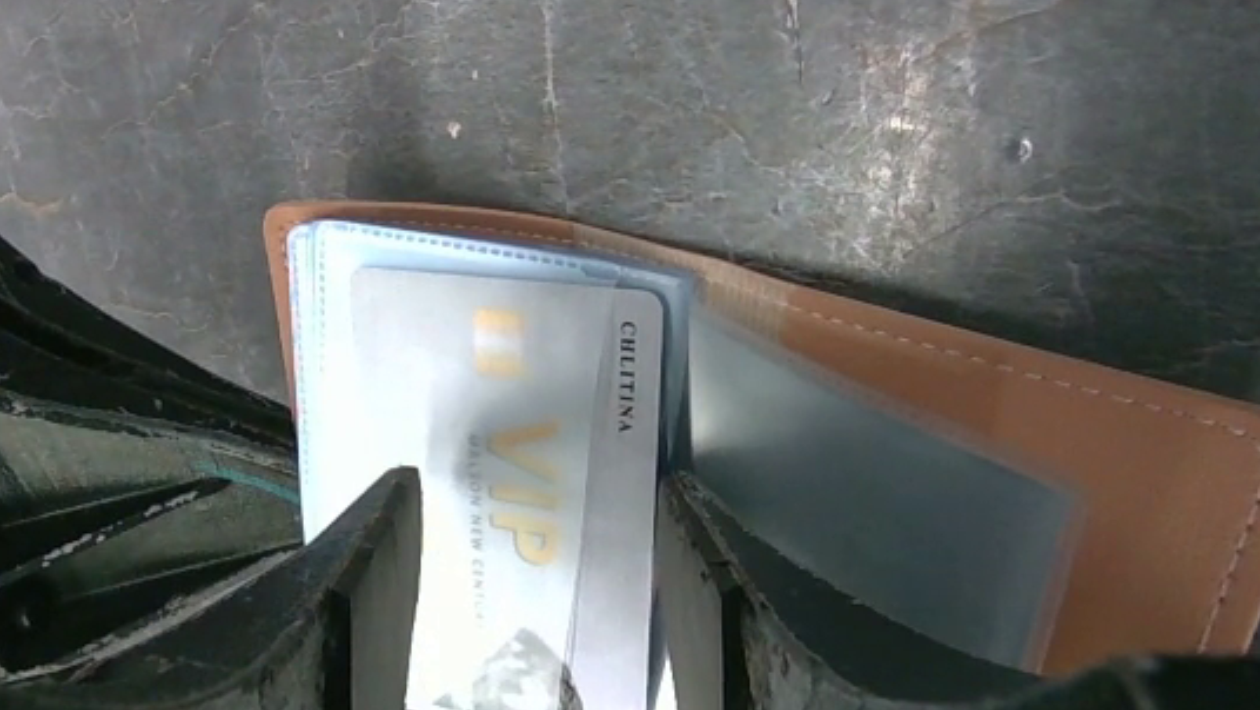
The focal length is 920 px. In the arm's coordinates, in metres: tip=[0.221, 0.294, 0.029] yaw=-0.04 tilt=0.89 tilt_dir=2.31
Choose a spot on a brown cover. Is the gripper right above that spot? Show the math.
Brown cover: at (1188, 476)
Spot straight below the gripper: (544, 488)
Offset right in the image ~ 0.084 m
Offset up in the image ~ 0.022 m
Image right, in the arm's axes = (cos(yaw), sin(yaw)) = (cos(-0.04), sin(-0.04)) = (0.999, -0.040)
Image up, in the arm's axes = (-sin(yaw), cos(yaw)) = (0.040, 0.999)
Move = offset right * image right + offset up * image up = 0.084 * (0.999, -0.040) + 0.022 * (0.040, 0.999) = (0.085, 0.019) m
Target = tip + move = (0.221, 0.294) + (0.085, 0.019) = (0.306, 0.313) m
Length of the move = sqrt(0.085**2 + 0.019**2) = 0.087 m
Lined up (within 0.02 m)? 0.087 >= 0.02, so no
